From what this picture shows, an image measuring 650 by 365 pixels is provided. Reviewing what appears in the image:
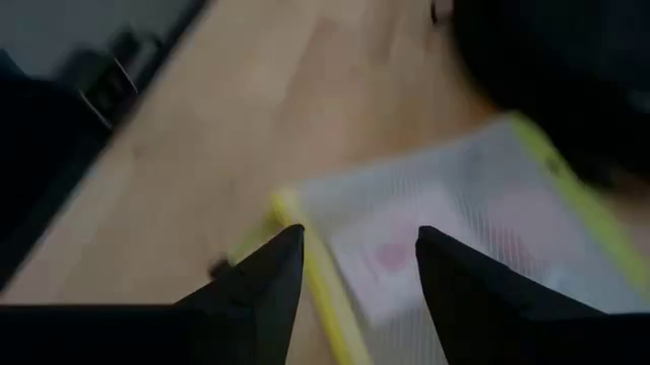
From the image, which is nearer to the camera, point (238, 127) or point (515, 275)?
point (515, 275)

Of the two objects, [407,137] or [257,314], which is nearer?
[257,314]

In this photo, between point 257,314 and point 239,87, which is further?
point 239,87

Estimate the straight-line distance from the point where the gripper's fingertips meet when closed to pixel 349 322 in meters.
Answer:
0.122

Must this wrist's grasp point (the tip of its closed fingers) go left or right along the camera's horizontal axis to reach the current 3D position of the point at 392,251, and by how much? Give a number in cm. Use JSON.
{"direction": "right", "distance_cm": 3.6}

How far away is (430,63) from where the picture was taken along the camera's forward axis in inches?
13.02

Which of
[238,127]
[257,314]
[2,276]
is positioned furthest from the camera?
[238,127]

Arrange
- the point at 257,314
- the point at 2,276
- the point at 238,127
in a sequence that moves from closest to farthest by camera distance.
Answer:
the point at 257,314, the point at 2,276, the point at 238,127

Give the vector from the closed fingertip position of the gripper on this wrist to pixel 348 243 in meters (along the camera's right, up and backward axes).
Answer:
(0.005, -0.024, -0.126)

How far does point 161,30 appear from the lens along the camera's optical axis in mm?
324

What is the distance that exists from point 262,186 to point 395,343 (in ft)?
0.467

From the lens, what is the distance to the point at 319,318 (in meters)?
0.208

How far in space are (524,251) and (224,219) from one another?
22.0cm

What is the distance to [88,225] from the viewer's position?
0.222 metres

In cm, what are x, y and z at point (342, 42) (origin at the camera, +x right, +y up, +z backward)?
(1.7, 14.5, -33.6)

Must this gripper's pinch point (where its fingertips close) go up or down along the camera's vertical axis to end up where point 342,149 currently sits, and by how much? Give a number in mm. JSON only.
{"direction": "up", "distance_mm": 47}

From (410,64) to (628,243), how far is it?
23.5 centimetres

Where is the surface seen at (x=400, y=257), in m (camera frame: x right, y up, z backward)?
(0.052, -0.052, -0.233)

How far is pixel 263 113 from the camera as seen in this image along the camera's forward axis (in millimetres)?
286

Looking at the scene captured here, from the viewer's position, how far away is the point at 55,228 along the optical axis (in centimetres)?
21.9

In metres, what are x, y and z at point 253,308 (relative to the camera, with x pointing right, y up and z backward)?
(-0.013, -0.022, -0.058)

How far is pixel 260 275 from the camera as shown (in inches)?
2.76

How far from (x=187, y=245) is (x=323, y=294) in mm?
97

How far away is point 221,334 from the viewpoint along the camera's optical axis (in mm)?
45

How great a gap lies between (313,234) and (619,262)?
228 millimetres

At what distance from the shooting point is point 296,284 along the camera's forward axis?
93 mm

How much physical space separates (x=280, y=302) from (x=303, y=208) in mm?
170
